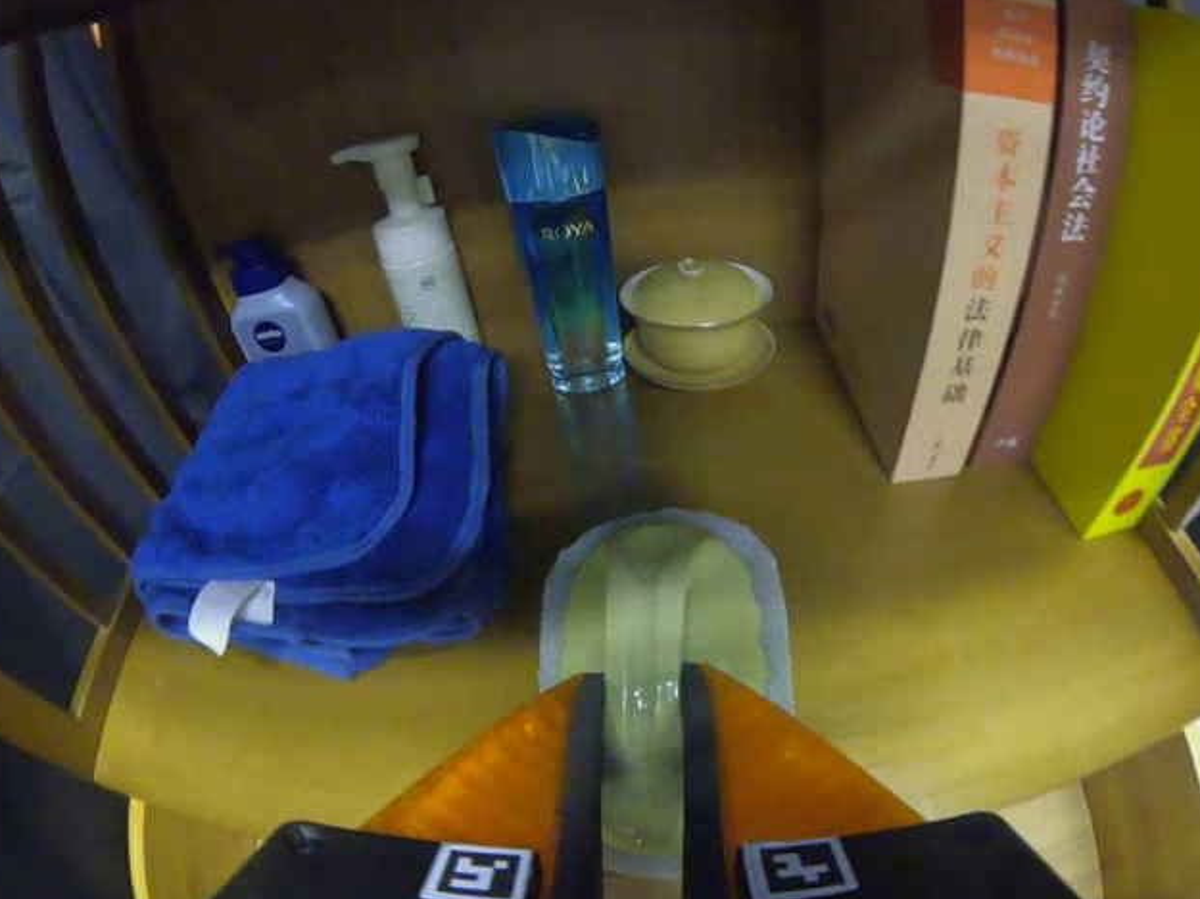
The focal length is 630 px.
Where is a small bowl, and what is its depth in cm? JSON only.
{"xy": [688, 300], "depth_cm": 33.3}
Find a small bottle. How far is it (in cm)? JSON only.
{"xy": [544, 146], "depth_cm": 27.1}
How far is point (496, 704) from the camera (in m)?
0.23
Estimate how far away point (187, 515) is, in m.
0.24
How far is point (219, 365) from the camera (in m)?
0.38
